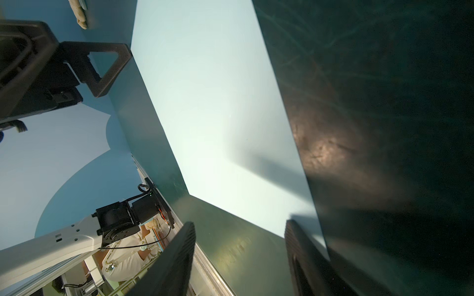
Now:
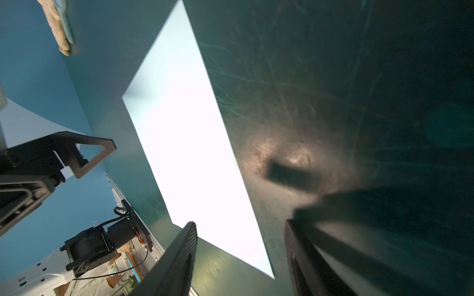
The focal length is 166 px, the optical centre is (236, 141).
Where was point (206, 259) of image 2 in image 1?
[229, 236]
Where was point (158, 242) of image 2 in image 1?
[179, 219]
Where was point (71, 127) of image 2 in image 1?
[97, 108]
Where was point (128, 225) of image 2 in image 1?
[151, 202]
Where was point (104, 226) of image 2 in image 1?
[129, 202]
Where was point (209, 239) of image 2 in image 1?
[231, 210]
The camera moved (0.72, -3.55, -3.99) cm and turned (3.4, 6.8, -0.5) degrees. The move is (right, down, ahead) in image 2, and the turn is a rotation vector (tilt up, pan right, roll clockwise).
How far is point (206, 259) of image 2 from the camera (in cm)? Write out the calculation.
Match in image 1: (229, 236)
Lens distortion: small, but non-square pixels can throw off triangulation
Estimated depth ≈ 21.1 cm
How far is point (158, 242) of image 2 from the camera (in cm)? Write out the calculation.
Match in image 1: (179, 219)
Lens distortion: small, but non-square pixels can throw off triangulation
Estimated depth ≈ 37.9 cm
